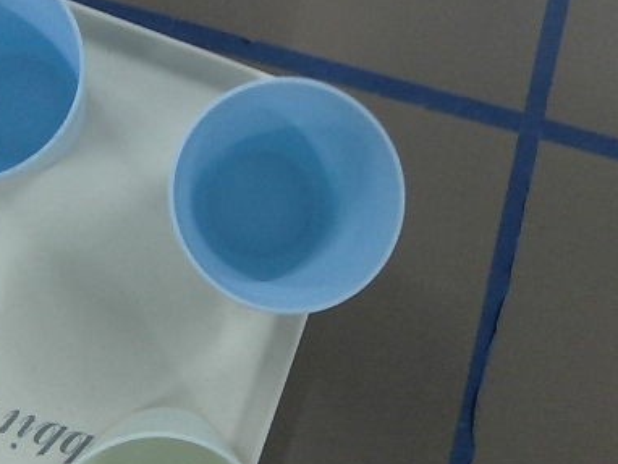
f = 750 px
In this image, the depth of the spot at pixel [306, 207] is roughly 32 cm.
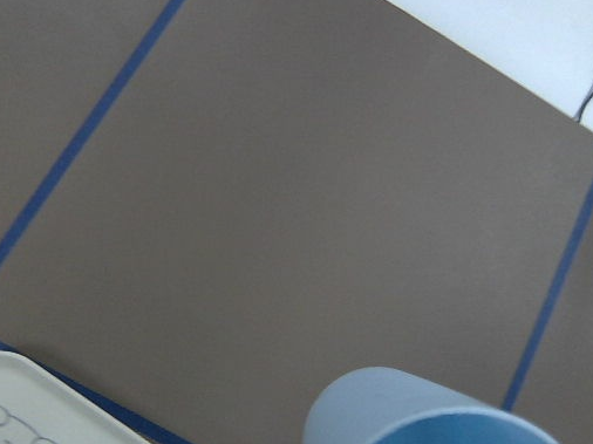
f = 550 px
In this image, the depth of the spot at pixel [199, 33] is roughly 44 cm.
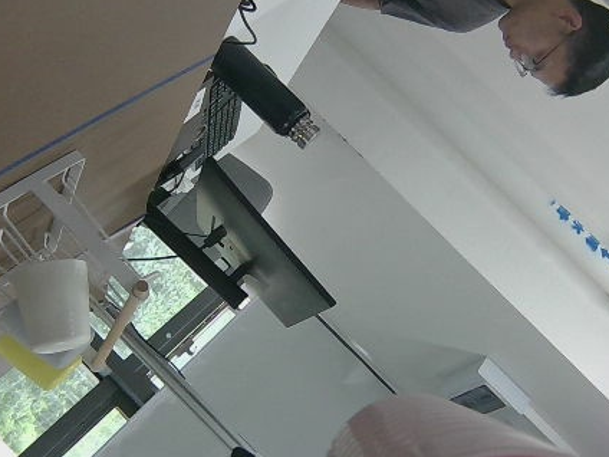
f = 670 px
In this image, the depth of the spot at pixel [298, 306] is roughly 124 cm.
